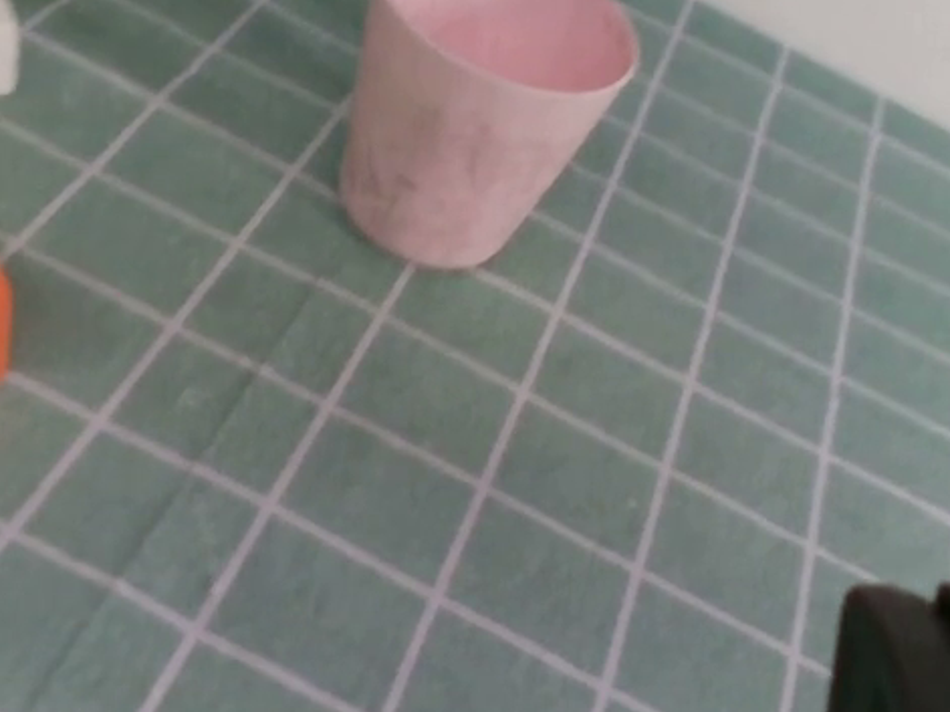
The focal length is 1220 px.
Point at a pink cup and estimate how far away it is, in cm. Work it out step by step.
Pixel: (485, 91)
Edges: (355, 79), (600, 120)
Apparent size = √((600 − 355)² + (120 − 79)²) = 248 px
True size ≈ 7.1 cm
Depth = focal length × true size ÷ apparent size = 1220 × 7.1 ÷ 248 = 34.9 cm
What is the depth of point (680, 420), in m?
0.388
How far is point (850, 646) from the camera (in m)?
0.110
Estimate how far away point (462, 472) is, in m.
0.343
